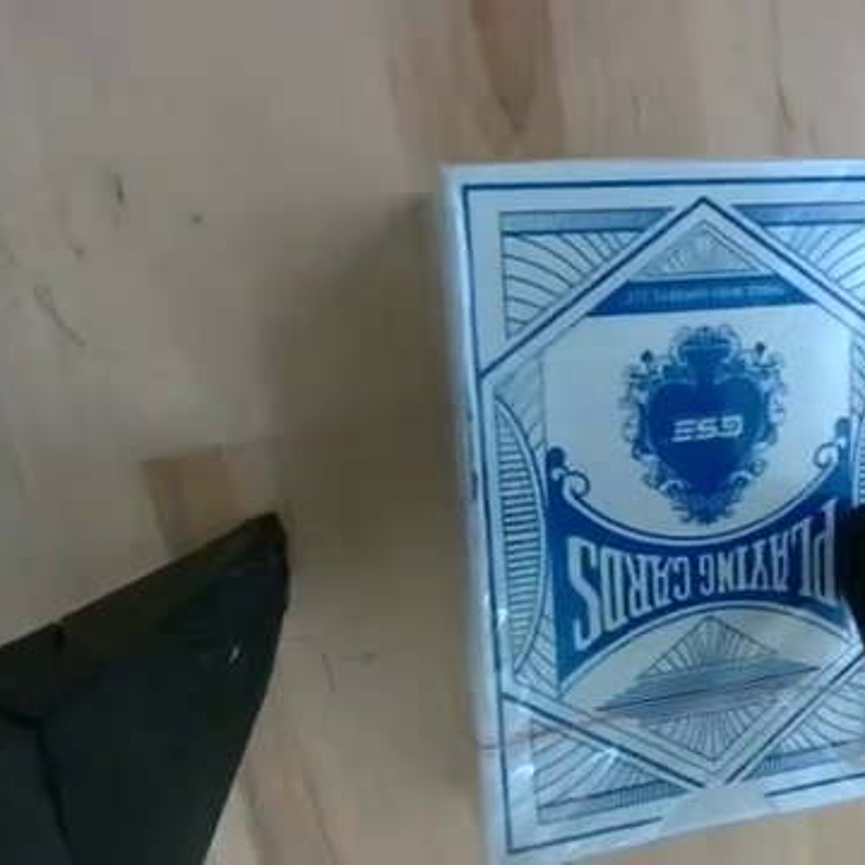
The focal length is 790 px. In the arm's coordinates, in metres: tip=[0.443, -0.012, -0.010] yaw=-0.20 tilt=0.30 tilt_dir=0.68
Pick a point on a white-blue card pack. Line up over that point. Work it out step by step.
White-blue card pack: at (683, 433)
Spot straight below the gripper: (586, 558)
Error right in the image ≈ 0.005 m
Error up in the image ≈ 0.020 m
Image right, in the arm's axes = (cos(yaw), sin(yaw)) = (cos(-0.20), sin(-0.20)) = (0.980, -0.199)
Image up, in the arm's axes = (-sin(yaw), cos(yaw)) = (0.199, 0.980)
Move = error right × image right + error up × image up = 0.005 × (0.980, -0.199) + 0.020 × (0.199, 0.980) = (0.009, 0.019) m
New position = tip + move = (0.443, -0.012) + (0.009, 0.019) = (0.452, 0.007) m
Length of the move = √(0.009² + 0.019²) = 0.021 m
Lined up before the move (within 0.02 m)? 0.021 ≥ 0.02, so no
